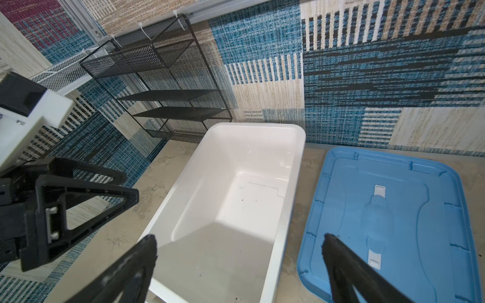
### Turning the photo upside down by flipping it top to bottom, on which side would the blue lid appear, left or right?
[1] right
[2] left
[1] right

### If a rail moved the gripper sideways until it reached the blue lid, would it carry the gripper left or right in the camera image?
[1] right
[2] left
[1] right

